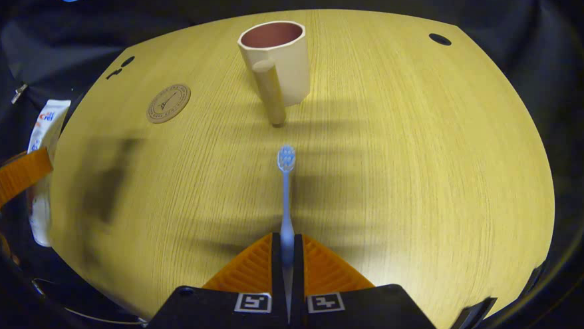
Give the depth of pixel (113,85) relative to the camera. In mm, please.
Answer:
~388 millimetres.
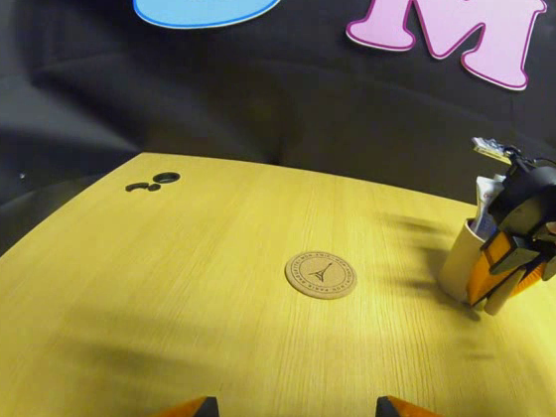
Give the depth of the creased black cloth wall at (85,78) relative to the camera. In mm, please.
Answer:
~528 millimetres.
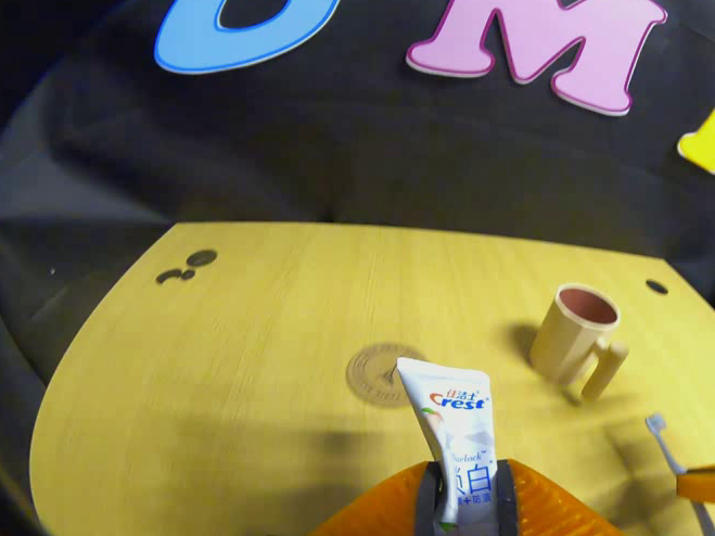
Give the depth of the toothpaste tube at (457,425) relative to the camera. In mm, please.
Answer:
~116 millimetres.
